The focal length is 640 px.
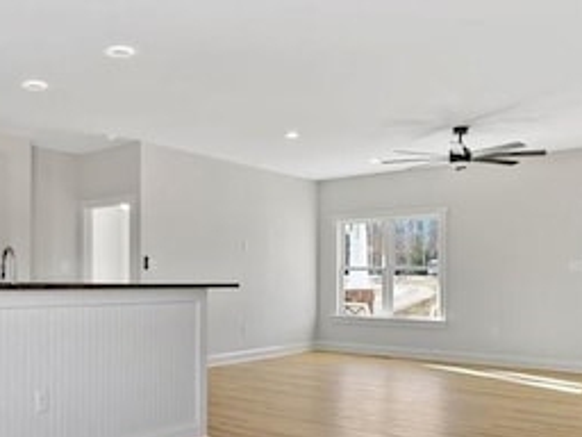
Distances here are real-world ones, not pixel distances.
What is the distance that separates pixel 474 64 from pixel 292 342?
18.2ft

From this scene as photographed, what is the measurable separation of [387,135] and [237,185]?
7.58 feet

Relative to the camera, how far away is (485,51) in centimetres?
478

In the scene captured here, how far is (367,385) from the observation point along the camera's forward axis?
22.3 feet

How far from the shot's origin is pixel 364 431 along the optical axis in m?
4.73

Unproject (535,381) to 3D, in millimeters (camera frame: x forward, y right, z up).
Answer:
(7486, 2555, -1804)

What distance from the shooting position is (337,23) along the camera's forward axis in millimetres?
4099

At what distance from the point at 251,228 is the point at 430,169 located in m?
2.54

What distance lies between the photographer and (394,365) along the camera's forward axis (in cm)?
853

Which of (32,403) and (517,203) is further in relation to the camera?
(517,203)

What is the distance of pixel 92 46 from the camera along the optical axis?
419 centimetres

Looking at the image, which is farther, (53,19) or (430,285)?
(430,285)

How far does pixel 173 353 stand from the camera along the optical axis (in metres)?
4.15

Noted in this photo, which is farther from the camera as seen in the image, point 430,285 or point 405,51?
point 430,285

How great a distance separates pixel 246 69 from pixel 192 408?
248cm

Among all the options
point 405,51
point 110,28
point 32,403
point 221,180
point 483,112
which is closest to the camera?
point 32,403

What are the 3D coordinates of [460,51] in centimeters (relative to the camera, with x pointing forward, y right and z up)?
(475, 106, 109)

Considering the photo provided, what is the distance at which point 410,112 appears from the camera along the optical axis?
6336mm

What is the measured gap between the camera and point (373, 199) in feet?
32.4

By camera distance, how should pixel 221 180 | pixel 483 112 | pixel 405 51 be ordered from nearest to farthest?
pixel 405 51, pixel 483 112, pixel 221 180

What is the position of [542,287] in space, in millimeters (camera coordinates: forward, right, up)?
(8587, 2952, -904)

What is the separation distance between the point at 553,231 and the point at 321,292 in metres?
3.27

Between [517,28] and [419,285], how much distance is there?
5.60 meters
